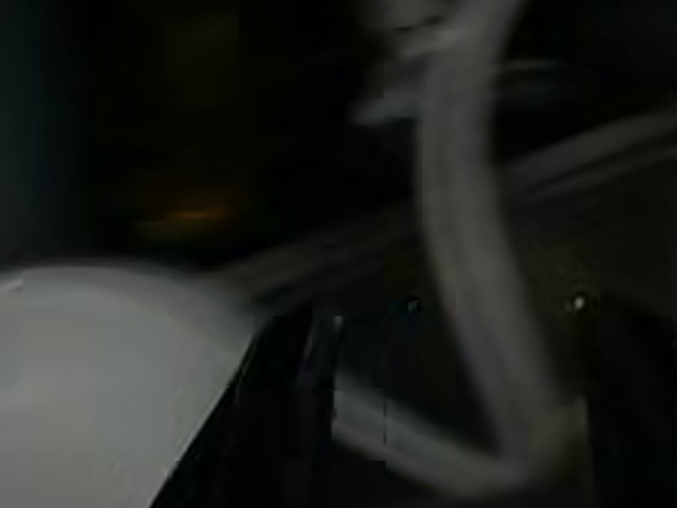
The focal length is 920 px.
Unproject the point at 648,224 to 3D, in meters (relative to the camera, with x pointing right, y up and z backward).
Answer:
(0.213, 0.020, -0.618)

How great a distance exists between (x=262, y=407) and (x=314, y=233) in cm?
42.5

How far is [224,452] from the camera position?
79mm

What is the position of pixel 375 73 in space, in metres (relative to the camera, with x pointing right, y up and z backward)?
(0.023, 0.111, -0.560)

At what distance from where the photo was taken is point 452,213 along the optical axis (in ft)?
1.301

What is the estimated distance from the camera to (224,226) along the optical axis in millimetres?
511

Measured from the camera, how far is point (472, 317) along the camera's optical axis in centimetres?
39.2

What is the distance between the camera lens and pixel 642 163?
0.601 m

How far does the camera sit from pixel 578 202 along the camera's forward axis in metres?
0.574

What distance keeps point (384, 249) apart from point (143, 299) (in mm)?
187

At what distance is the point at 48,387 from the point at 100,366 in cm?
2.1

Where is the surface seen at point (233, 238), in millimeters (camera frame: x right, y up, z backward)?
(-57, 9, -506)

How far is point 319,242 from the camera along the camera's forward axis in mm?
503

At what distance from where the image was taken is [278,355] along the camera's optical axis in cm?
9.3

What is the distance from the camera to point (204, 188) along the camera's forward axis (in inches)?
19.63

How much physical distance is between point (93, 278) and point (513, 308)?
0.558 ft
